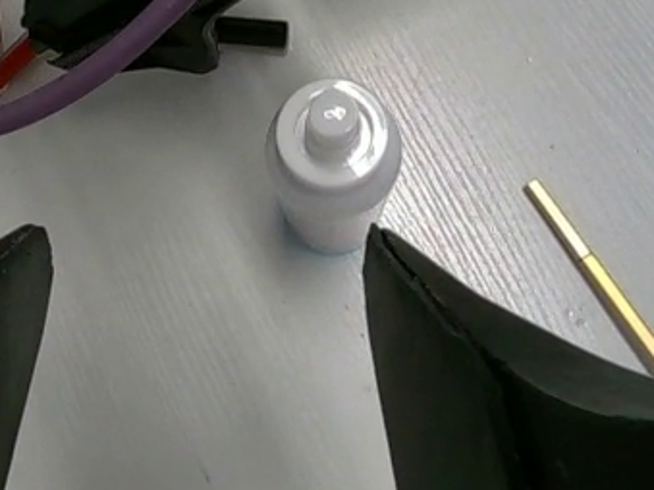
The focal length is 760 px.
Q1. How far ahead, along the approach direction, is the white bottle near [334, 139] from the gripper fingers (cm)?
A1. Close to 6 centimeters.

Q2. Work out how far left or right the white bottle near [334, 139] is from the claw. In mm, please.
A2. Estimate: 33 millimeters to the right.

